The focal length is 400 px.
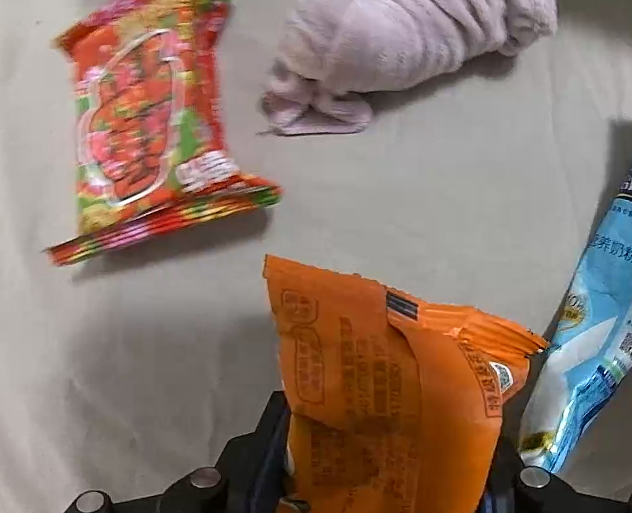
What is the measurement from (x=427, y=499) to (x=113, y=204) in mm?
135

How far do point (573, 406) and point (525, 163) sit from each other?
87 millimetres

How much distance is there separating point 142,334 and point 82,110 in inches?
3.77

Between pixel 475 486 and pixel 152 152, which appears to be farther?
pixel 152 152

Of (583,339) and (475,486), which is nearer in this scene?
(475,486)

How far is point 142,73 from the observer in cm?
13.6

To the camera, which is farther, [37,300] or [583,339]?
[37,300]

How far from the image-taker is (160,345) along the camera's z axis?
5.31 inches

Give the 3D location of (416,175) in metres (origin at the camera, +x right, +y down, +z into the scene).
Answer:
(0.033, -0.028, 0.129)

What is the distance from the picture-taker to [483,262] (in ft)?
0.408

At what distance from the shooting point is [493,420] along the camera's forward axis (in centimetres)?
6.5

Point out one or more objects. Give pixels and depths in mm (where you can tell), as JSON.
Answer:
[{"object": "red-and-green packet", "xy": [147, 111], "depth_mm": 135}, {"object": "orange snack packet", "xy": [382, 426], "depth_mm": 72}, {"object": "cloth-covered desk", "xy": [3, 373]}, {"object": "lilac towel", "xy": [416, 26]}]

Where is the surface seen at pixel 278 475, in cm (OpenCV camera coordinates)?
(-1.0, 4.7, 7.8)

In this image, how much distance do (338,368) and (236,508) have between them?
1.35 inches

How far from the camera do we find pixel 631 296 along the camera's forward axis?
108 millimetres

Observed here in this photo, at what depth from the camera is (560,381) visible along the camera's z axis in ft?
0.356

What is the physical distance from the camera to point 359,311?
0.248 feet

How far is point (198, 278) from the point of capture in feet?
0.444
